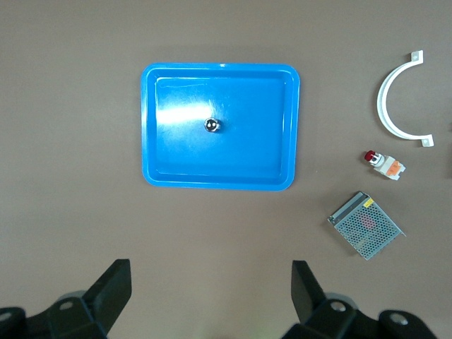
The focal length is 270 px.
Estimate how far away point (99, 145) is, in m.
0.63
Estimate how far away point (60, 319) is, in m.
0.10
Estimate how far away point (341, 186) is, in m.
0.62
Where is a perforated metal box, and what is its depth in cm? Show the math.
Position in the image: (364, 225)
Opposite edges: (345, 204), (384, 246)
Span in the image = sqrt((384 - 345)^2 + (246 - 204)^2) = 57 px
Physical span: about 12.4 cm
Depth = focal length * physical span / span in the image = 270 * 12.4 / 57 = 58.7 cm
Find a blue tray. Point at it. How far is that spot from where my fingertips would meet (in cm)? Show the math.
Where the fingertips would meet: pixel (211, 276), depth: about 16.4 cm
Blue tray: pixel (250, 99), depth: about 59.9 cm
Ahead = object depth - fingertip depth = 59.9 - 16.4 = 43.5 cm
Right of the fingertips: about 5.9 cm
Down from the fingertips: about -22.3 cm
Distance = sqrt(ahead^2 + right^2 + down^2) = sqrt(43.5^2 + 5.9^2 + (-22.3)^2) = 49.2 cm
